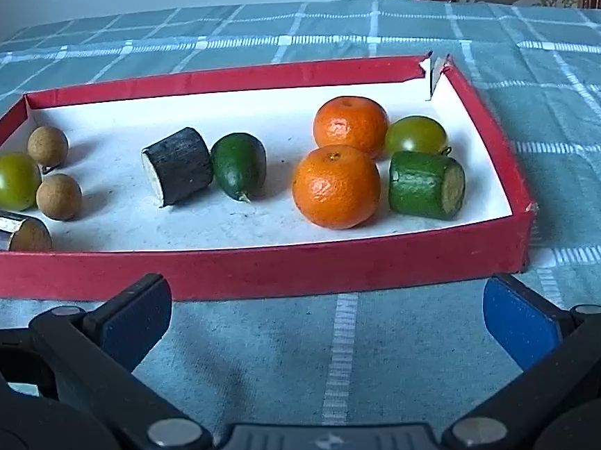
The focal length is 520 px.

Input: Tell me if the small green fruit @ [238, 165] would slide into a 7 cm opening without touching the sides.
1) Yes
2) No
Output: 1
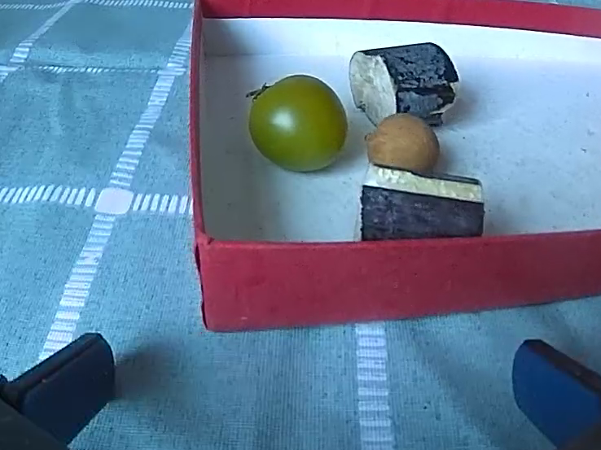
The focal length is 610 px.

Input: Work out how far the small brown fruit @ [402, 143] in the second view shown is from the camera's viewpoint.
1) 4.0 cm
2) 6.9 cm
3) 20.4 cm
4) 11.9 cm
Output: 3
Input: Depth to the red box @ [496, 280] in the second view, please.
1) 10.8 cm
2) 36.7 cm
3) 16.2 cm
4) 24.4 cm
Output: 3
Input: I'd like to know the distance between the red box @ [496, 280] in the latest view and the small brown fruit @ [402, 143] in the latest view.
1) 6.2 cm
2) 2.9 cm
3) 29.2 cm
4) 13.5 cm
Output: 1
